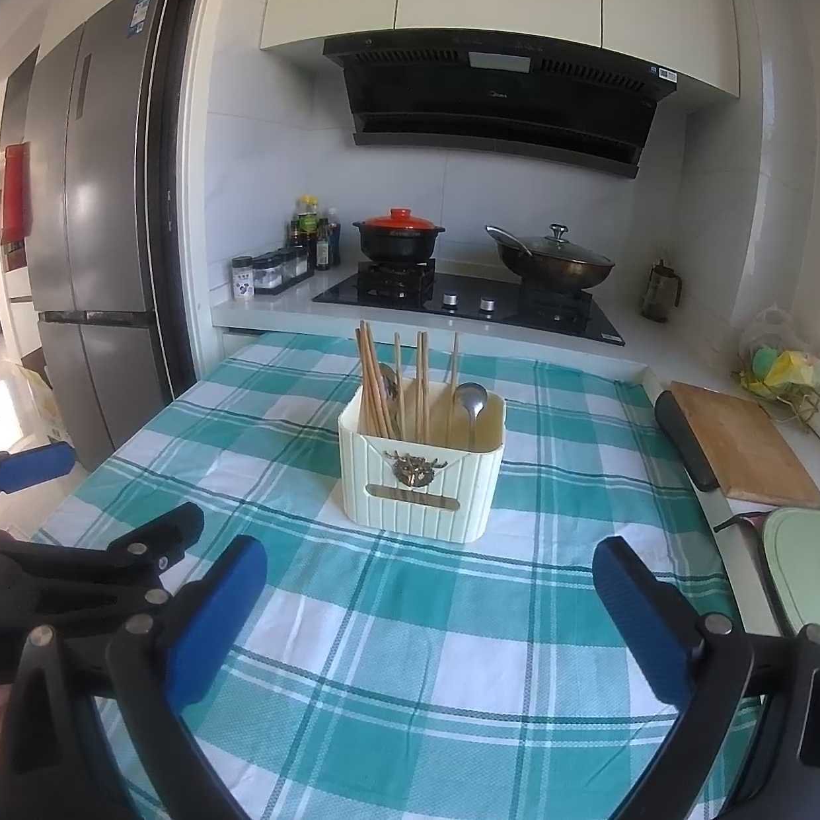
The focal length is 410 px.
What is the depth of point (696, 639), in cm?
6.5
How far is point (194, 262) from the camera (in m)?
0.784
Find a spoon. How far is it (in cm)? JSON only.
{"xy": [468, 394], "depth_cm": 45.8}
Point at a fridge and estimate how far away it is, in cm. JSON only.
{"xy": [94, 258], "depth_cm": 81.0}
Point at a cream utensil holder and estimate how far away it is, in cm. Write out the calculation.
Location: (402, 487)
Edge pixels: (339, 444), (499, 471)
Apparent span = √((499 − 339)² + (471 − 444)²) = 162 px
True span ≈ 15.6 cm
Depth = focal length × true span / apparent span = 410 × 15.6 / 162 = 39.5 cm
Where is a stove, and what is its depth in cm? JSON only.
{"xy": [395, 287], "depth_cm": 102.9}
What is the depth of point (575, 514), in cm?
46.8
